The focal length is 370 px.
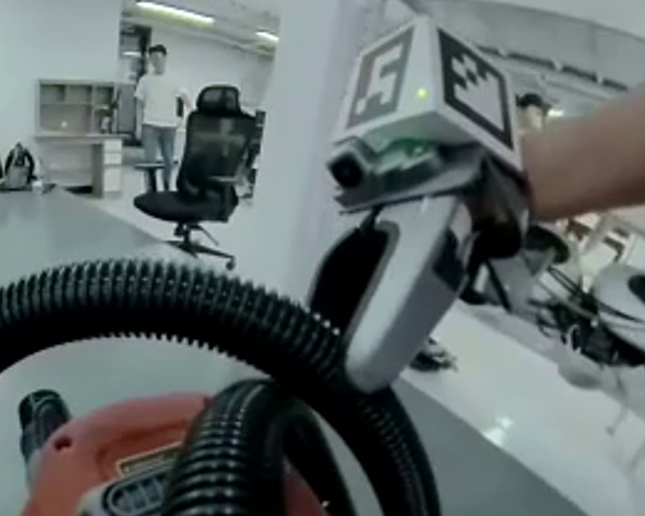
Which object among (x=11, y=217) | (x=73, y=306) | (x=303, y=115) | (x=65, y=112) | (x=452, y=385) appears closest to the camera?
(x=73, y=306)

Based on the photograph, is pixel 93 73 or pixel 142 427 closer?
pixel 142 427

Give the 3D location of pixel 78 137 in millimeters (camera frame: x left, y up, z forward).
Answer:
(2584, 1514, 3706)

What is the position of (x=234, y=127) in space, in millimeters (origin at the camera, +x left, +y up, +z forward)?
(549, 890, 2529)

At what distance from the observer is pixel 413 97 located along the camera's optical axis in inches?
7.26

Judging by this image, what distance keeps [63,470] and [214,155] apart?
8.353ft

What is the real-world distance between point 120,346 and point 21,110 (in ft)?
12.35

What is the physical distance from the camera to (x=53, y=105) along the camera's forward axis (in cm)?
346.0

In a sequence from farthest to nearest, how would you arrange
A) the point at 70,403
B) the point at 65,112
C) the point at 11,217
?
1. the point at 65,112
2. the point at 11,217
3. the point at 70,403

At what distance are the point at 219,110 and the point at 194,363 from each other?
204.4cm

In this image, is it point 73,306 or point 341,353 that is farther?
point 341,353

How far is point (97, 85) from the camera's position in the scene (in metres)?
3.86

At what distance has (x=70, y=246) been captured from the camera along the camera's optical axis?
1.66 metres

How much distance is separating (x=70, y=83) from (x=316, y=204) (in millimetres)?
3886

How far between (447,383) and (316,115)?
1.12 metres

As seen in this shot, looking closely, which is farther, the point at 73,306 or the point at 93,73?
the point at 93,73

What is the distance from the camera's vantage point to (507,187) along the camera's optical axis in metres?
0.20

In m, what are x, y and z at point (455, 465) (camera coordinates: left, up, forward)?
(-0.383, -0.522, 0.916)

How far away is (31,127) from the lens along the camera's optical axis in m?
3.28

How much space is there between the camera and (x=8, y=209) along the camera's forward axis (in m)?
2.13

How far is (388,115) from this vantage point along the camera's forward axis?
0.656 ft

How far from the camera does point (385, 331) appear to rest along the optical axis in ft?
0.53

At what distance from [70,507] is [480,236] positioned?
0.28m
